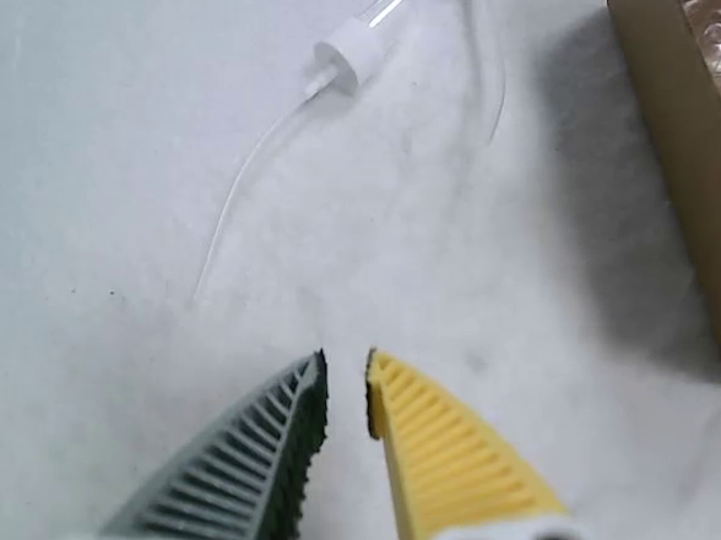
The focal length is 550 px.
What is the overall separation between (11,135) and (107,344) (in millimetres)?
132

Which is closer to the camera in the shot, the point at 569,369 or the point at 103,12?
the point at 569,369

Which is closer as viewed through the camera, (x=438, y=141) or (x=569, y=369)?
(x=569, y=369)

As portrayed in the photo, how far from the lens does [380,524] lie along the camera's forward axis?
0.162 m

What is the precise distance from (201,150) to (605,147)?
16.0 cm

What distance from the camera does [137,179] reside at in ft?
0.778

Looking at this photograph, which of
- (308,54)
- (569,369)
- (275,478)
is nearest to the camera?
(275,478)

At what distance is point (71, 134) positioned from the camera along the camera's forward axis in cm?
25.7

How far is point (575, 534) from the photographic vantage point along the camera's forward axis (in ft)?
0.255

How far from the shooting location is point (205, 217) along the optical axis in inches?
8.71

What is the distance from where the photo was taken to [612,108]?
20.4cm

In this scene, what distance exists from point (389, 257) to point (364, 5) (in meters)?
0.131

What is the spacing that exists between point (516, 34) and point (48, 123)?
0.712ft

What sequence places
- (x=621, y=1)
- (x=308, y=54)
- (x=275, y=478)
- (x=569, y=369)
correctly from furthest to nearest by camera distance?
1. (x=308, y=54)
2. (x=621, y=1)
3. (x=569, y=369)
4. (x=275, y=478)

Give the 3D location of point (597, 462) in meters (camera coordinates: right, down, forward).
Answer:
(0.067, 0.054, 0.157)

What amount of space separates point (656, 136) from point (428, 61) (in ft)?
0.311

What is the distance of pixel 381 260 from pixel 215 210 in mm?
73

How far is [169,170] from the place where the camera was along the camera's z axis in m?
0.236

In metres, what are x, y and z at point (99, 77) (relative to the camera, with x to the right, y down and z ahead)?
(-0.127, -0.094, 0.271)

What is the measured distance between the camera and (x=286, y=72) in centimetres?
24.6

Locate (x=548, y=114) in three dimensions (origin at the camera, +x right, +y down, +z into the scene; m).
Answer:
(0.071, -0.059, 0.209)

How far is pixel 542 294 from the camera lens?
0.592 feet
